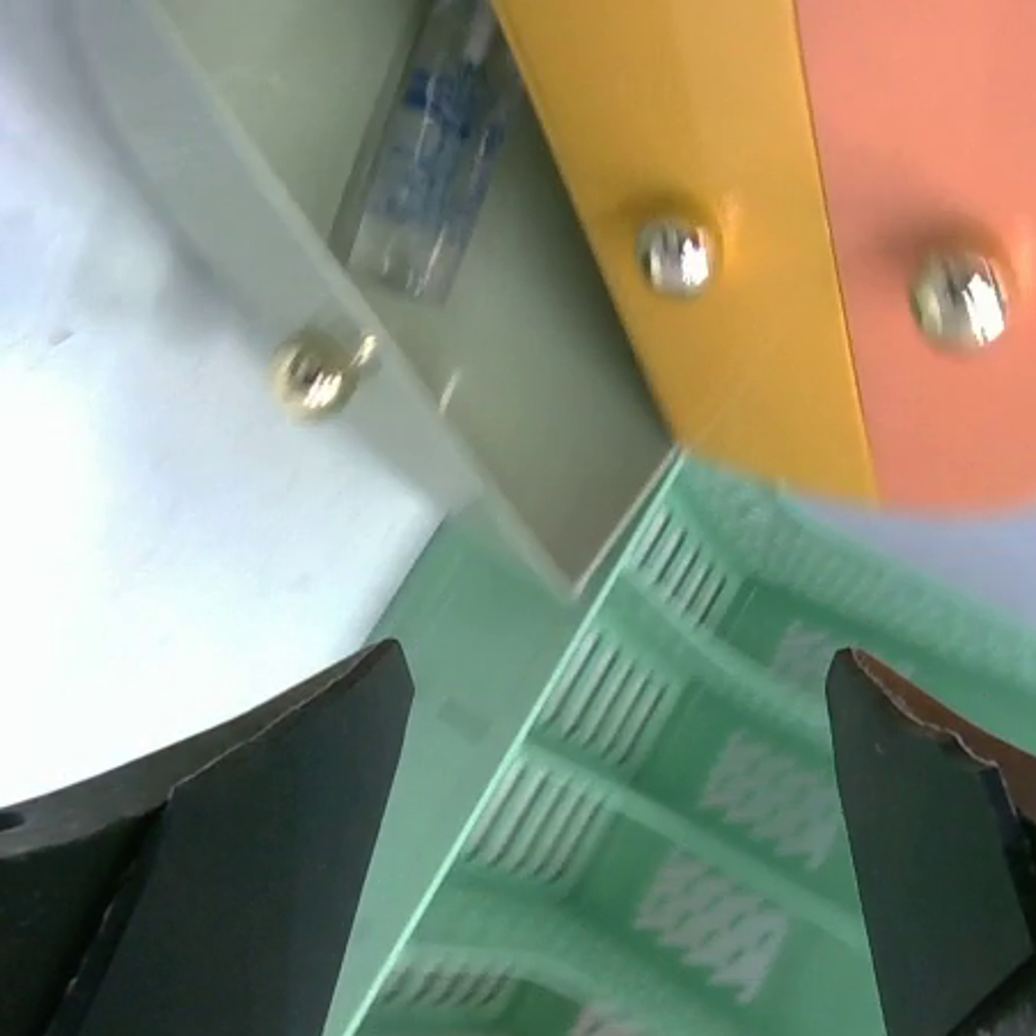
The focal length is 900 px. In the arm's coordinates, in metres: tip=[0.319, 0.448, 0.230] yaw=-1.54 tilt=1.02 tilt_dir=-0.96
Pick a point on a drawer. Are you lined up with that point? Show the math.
Drawer: pixel (670, 101)
Spot straight below the gripper: (70, 453)
Offset right in the image ~ 0.089 m
Offset up in the image ~ 0.091 m
Image right, in the arm's axes = (cos(yaw), sin(yaw)) = (cos(-1.54), sin(-1.54)) = (0.031, -1.000)
Image up, in the arm's axes = (-sin(yaw), cos(yaw)) = (1.000, 0.031)
Move = offset right * image right + offset up * image up = 0.089 * (0.031, -1.000) + 0.091 * (1.000, 0.031) = (0.094, -0.086) m
Target = tip + move = (0.319, 0.448) + (0.094, -0.086) = (0.413, 0.362) m
Distance to move = sqrt(0.094**2 + (-0.086)**2) = 0.127 m
Lined up (within 0.02 m)? 0.127 >= 0.02, so no
